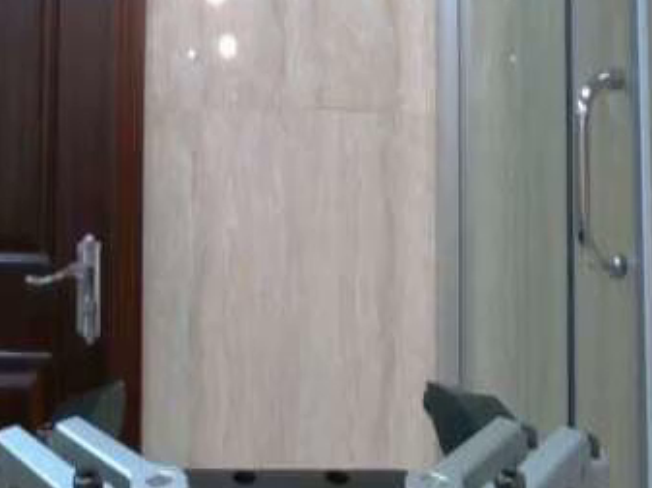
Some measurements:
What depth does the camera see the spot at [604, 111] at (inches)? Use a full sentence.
From where the picture was taken, the spot at [604, 111] is about 26.8 inches away.
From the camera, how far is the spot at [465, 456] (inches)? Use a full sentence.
The distance between the camera and the spot at [465, 456] comes out to 6.0 inches.
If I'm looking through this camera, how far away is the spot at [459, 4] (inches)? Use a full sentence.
The camera sees the spot at [459, 4] at a depth of 42.8 inches.
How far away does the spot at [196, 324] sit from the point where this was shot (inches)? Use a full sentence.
The z-distance from the camera to the spot at [196, 324] is 41.6 inches.
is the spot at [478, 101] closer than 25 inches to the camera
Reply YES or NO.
NO
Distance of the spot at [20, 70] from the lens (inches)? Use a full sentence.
The estimated depth of the spot at [20, 70] from the camera is 43.9 inches.
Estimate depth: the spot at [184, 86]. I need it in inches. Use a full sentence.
In camera coordinates, the spot at [184, 86] has a depth of 41.7 inches.
